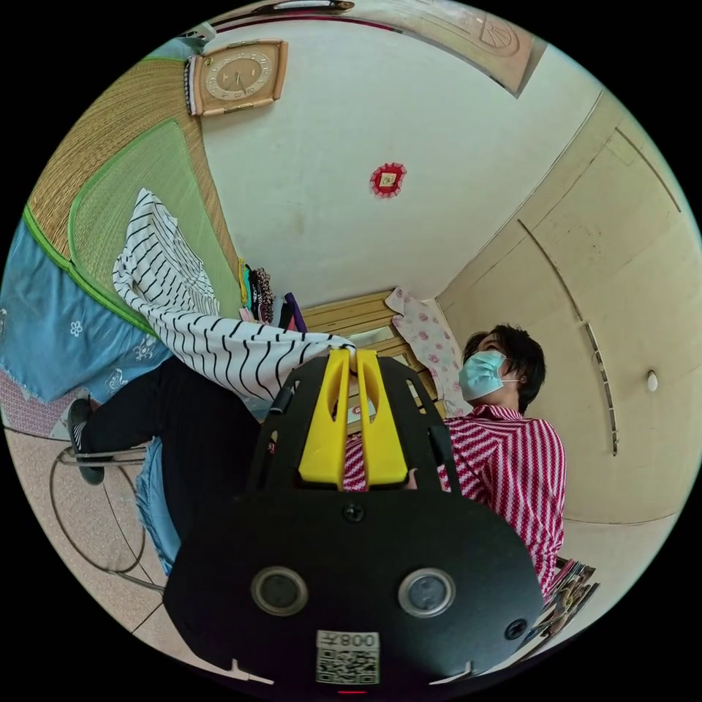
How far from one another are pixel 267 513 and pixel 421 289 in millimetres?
2967

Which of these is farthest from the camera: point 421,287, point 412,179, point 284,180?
point 421,287

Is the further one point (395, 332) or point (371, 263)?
point (395, 332)

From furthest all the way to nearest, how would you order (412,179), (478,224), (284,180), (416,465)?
(478,224), (412,179), (284,180), (416,465)

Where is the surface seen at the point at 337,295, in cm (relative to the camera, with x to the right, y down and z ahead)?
(-16.2, -66.1, 211.8)

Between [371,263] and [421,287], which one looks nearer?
[371,263]

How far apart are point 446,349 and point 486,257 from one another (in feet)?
4.348

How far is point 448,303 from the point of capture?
288.0 cm

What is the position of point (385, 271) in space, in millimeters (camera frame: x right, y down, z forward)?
(334, -883, 1998)

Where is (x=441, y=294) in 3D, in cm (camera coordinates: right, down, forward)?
(139.6, -99.0, 297.1)

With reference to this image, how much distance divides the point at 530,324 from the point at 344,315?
207.0 cm

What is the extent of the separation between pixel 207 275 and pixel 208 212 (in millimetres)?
337

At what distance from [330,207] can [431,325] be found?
1663 millimetres

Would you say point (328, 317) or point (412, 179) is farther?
point (328, 317)

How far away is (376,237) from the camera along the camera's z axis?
1.477 meters

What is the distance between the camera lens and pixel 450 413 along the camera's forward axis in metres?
1.969

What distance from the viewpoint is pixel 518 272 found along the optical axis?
172.3 centimetres

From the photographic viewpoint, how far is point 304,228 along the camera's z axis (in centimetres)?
117.9

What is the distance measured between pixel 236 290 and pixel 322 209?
72.3 cm

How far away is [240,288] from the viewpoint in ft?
3.723

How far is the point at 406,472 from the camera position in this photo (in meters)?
0.062

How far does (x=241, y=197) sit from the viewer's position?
798 millimetres

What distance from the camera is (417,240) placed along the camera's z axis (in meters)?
1.654
